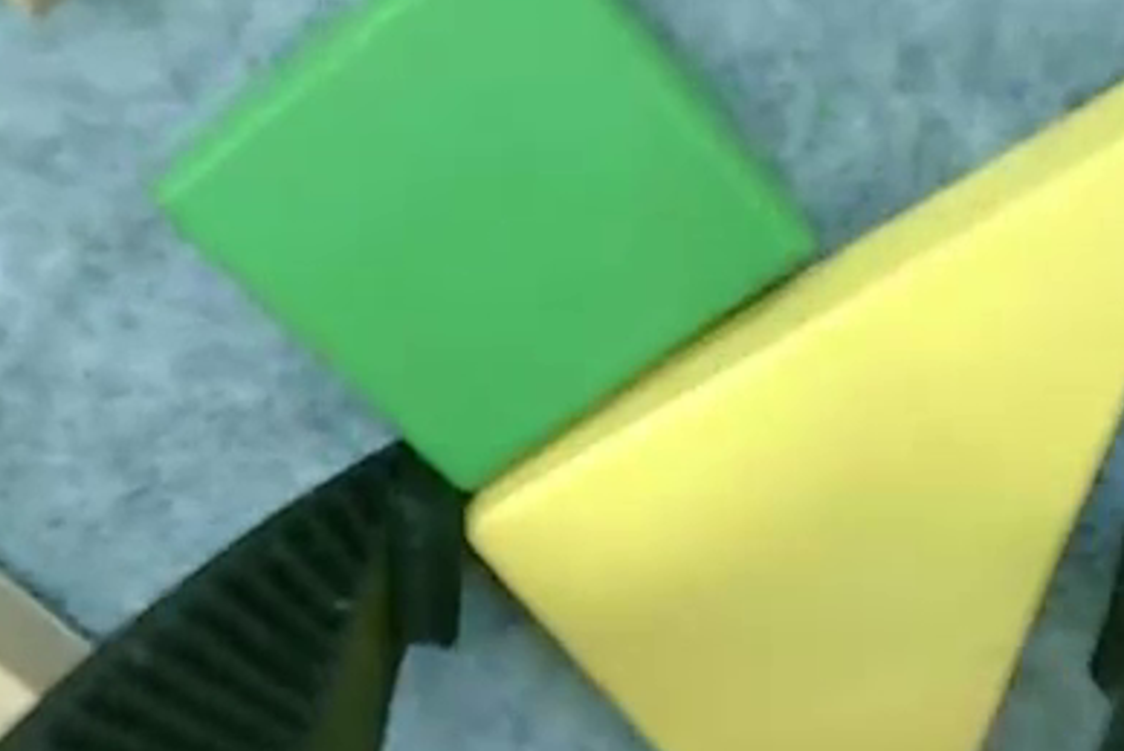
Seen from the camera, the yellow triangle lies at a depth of 10.0 centimeters.
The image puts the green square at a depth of 9.2 centimeters.
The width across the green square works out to 3.4 centimeters.
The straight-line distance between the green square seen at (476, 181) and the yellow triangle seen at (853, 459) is 3.6 centimeters.
